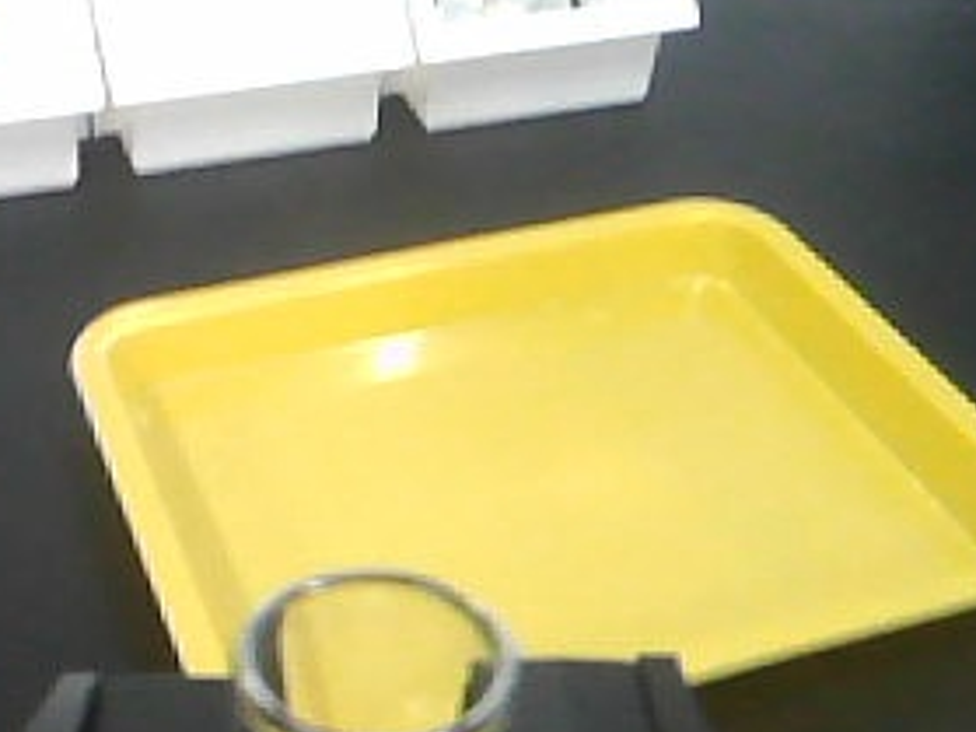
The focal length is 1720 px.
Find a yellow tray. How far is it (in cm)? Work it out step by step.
Pixel: (634, 422)
Edge pixels: (136, 540), (956, 391)
Size in the image = √((956 − 136)² + (540 − 391)²) = 833 px
Actual size ≈ 33.1 cm
Distance = focal length × actual size / size in the image = 1720 × 33.1 / 833 = 68.3 cm
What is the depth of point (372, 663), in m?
0.111
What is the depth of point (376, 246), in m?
0.823
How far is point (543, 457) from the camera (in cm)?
69.8
